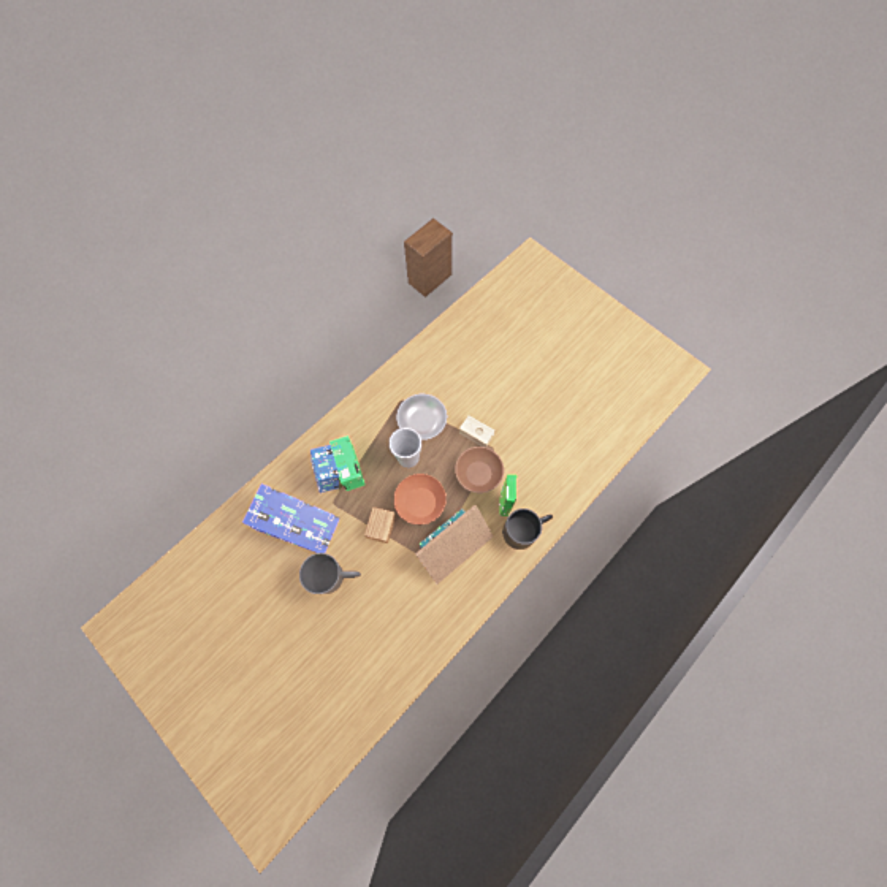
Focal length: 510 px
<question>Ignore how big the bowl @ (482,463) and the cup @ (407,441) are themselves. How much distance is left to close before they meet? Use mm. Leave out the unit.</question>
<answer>87</answer>
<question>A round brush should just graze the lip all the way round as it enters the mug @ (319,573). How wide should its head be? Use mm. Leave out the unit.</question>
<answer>79</answer>
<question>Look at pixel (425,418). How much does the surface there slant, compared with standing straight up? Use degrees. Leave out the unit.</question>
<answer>89</answer>
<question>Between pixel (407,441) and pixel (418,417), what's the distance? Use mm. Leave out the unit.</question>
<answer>91</answer>
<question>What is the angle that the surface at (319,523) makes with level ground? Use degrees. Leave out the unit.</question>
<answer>29</answer>
